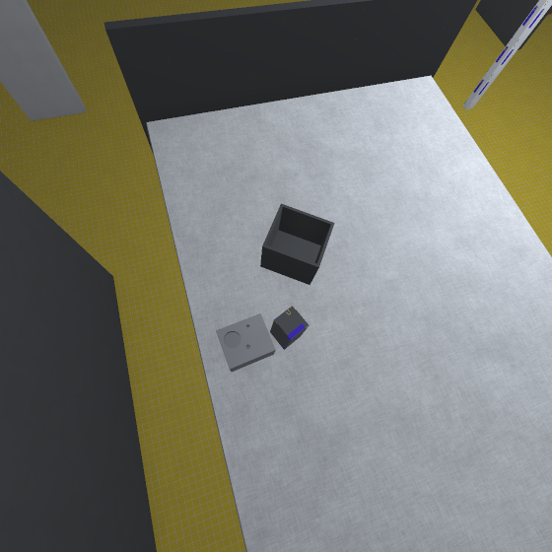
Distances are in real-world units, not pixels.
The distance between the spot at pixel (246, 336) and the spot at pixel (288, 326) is 7.6 centimeters.
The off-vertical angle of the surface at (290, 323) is 90°.
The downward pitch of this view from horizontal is 68°.
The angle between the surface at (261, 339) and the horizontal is 0°.
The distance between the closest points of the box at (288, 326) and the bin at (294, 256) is 8.2 centimeters.
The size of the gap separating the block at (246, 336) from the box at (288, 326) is 0.9 centimeters.
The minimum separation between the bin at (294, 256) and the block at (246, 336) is 10.1 centimeters.
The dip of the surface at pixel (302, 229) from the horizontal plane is 90°.
